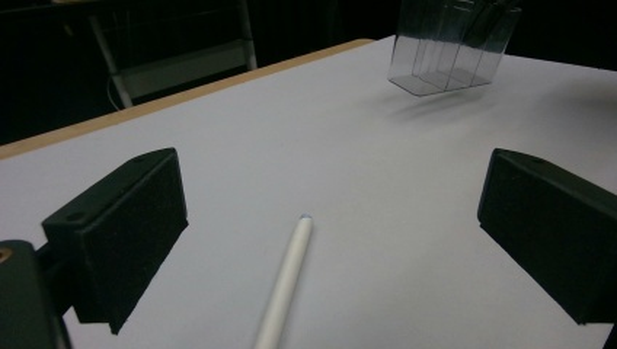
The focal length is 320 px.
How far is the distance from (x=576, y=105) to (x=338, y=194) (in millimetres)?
348

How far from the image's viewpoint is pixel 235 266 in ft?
0.751

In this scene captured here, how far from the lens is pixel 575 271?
0.069 m

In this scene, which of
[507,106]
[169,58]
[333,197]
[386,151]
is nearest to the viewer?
[333,197]

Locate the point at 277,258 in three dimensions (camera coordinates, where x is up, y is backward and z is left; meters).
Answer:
(-0.061, -0.233, 0.023)

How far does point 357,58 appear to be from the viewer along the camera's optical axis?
0.609m

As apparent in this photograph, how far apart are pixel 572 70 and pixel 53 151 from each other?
0.752m

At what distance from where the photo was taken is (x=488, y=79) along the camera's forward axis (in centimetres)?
40.1

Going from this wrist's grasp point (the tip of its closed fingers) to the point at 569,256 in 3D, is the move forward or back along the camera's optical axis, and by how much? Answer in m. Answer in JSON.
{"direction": "back", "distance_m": 0.041}

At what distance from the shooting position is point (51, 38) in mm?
1450

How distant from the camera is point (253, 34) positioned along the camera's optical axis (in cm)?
261.5

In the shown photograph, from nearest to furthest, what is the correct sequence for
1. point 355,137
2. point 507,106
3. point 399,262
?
point 399,262 < point 355,137 < point 507,106

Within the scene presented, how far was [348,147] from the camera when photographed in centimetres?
35.1

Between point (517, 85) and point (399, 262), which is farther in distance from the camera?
point (517, 85)

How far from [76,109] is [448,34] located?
1.907m

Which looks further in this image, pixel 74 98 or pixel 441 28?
pixel 74 98

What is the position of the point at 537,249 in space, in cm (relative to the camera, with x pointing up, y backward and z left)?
(-1.9, -7.8, -5.7)

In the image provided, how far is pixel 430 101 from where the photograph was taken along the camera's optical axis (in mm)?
436

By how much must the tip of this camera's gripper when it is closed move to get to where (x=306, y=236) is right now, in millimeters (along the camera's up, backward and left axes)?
(-44, -124, 12)

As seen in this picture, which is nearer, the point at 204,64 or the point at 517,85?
the point at 517,85

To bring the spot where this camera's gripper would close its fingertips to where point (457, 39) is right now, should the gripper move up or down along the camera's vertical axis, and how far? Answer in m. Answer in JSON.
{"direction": "up", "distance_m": 0.152}

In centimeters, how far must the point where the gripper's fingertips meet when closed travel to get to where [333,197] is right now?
17.5

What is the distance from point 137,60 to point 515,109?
1981 mm

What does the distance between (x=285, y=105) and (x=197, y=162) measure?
0.163 metres

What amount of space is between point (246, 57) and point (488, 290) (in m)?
2.085

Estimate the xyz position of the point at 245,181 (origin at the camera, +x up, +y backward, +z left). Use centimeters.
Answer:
(-0.6, -31.4, 6.3)

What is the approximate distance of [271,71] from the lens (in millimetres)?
634
